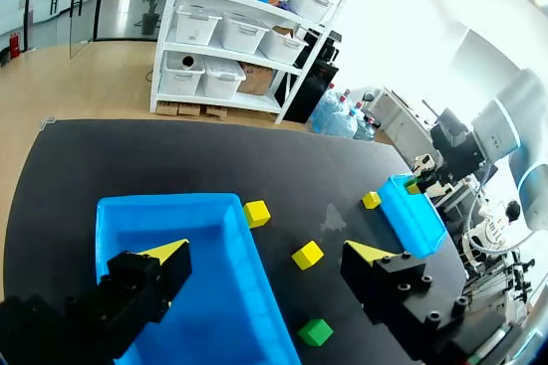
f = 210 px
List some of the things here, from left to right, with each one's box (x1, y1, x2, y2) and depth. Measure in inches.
1. white storage shelf: [157, 85, 281, 114], 70.0 in
2. clear plastic storage bin: [159, 53, 205, 95], 50.8 in
3. white storage shelf: [164, 29, 302, 76], 46.3 in
4. clear plastic storage bin: [175, 5, 222, 46], 40.3 in
5. clear plastic storage bin: [203, 57, 246, 99], 54.7 in
6. clear plastic storage bin: [221, 13, 269, 54], 46.1 in
7. cardboard box: [237, 62, 273, 95], 65.0 in
8. yellow cube: [243, 200, 271, 229], 11.8 in
9. clear plastic storage bin: [259, 30, 308, 65], 53.2 in
10. yellow cube: [292, 241, 324, 271], 11.2 in
11. green cube: [298, 319, 333, 346], 8.1 in
12. large plastic water bottle: [309, 83, 338, 132], 78.7 in
13. large plastic water bottle: [325, 109, 358, 138], 67.2 in
14. yellow cube: [362, 192, 382, 210], 17.4 in
15. blue plastic tray: [378, 174, 447, 258], 14.6 in

